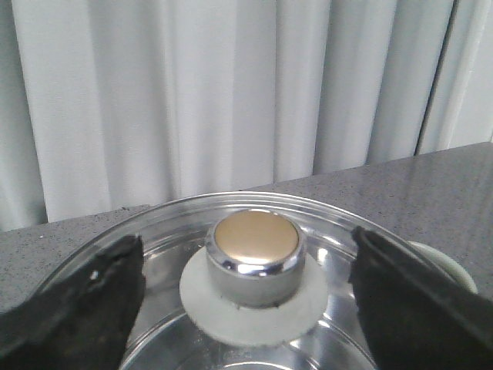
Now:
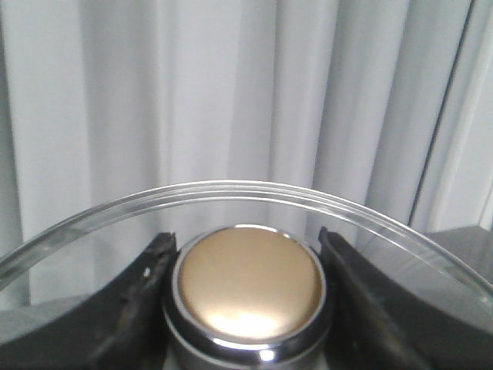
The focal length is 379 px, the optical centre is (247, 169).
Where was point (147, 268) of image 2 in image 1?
on the gripper
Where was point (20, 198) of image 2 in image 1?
[31, 121]
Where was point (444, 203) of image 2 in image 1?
[456, 119]
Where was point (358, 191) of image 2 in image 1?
[368, 108]
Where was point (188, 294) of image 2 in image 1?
moved
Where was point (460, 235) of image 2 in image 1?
[473, 151]
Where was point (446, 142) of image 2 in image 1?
[458, 53]
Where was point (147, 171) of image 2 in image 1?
[154, 92]
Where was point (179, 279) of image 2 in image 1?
moved
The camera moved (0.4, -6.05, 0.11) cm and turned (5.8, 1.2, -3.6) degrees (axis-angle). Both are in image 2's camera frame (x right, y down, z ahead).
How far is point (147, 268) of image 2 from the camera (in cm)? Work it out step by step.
Match in image 1: it moves with the camera, so can't triangulate
Estimated depth ≈ 8.5 cm
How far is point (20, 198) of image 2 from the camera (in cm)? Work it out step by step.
Match in image 1: (31, 121)
Lens distortion: small
Corrected for the turn = (31, 121) rotated by (-5.8, -1.2, 3.6) degrees = (25, 146)
Disparity in y = 146 - 198 = -52 px
Pixels from centre = 146 - 169 = -23 px
Depth = (focal length * move down - pixels from centre * move ahead) / disparity = (379 * (-6.05) - (-23) * 0.11) / (-52) = (-2292.95 - (-2.53)) / (-52) = -2290.42 / (-52) = 44.0 cm
